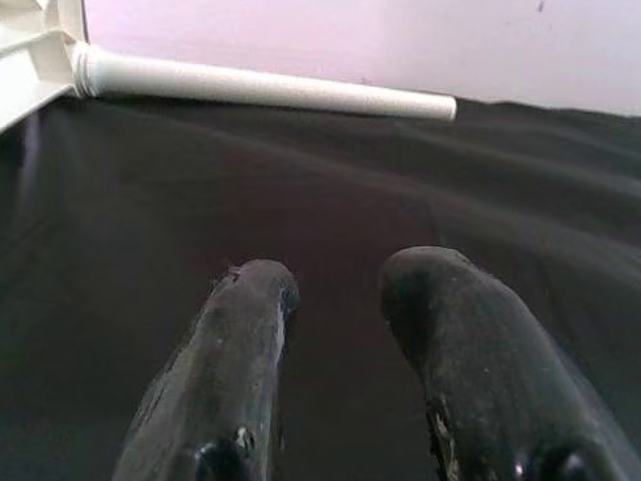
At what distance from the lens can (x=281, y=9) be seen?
0.567 metres

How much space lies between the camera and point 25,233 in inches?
10.69

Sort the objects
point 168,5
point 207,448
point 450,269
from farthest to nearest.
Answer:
point 168,5
point 450,269
point 207,448

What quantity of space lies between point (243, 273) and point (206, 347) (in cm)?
1.9

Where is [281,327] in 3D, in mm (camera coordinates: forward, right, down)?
(75, -6, 12)

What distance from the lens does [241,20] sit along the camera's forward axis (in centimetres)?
57.7

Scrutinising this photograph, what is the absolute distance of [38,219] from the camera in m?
0.284

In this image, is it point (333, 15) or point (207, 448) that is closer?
point (207, 448)

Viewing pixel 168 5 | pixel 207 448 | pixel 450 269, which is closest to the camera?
pixel 207 448

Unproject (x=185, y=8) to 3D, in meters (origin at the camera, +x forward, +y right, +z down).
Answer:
(0.570, -0.149, -0.256)

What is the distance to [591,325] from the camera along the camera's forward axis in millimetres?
264

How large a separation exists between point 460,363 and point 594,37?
65.6cm

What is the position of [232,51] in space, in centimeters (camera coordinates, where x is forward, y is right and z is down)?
(59.1, -10.0, -21.4)

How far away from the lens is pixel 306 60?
0.596 meters

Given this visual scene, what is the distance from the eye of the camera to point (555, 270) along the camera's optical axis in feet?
0.985

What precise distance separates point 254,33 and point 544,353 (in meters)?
0.579

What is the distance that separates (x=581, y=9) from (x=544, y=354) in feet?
2.116

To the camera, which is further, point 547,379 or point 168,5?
point 168,5

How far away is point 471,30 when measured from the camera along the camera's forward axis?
59.4cm

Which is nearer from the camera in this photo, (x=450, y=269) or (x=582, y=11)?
(x=450, y=269)

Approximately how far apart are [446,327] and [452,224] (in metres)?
0.272

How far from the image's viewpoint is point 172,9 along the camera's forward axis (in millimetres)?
569

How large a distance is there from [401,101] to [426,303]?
1.630ft
